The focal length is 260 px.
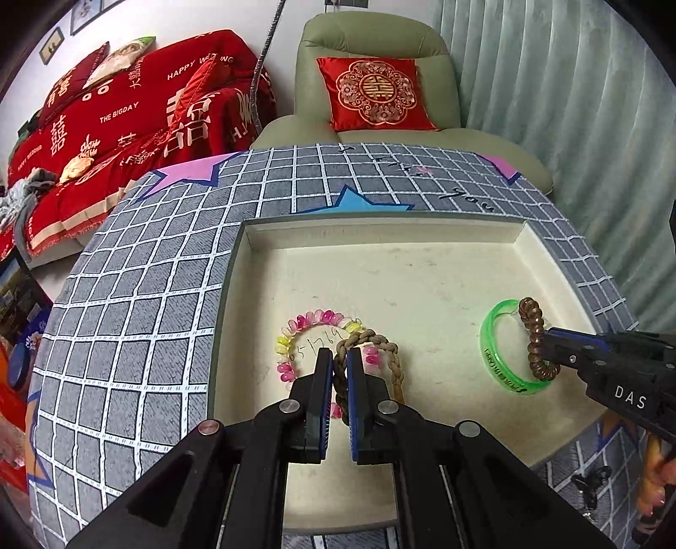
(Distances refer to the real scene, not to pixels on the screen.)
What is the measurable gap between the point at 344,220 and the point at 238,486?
20.0cm

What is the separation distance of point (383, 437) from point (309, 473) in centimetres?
8.3

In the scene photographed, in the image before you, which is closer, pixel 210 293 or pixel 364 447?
pixel 364 447

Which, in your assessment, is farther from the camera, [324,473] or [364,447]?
[324,473]

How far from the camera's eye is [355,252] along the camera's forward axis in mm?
226

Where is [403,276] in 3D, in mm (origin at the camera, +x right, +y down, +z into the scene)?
(51, -10, 210)

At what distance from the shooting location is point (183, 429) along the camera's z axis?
0.126m

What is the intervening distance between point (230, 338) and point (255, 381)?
0.102 ft

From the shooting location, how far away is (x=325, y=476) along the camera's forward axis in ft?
0.382

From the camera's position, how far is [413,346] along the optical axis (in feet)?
0.557

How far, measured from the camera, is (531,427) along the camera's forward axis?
127 mm

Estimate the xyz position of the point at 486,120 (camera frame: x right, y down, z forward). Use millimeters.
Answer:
(684, -795, 899)

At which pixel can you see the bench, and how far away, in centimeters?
(139, 270), 21.0 centimeters

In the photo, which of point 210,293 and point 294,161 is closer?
point 210,293

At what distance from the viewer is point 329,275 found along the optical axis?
207 millimetres

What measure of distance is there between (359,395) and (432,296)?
13.8 cm

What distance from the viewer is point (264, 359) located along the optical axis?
0.160m

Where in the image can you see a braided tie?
(382, 353)

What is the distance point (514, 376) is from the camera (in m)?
0.140
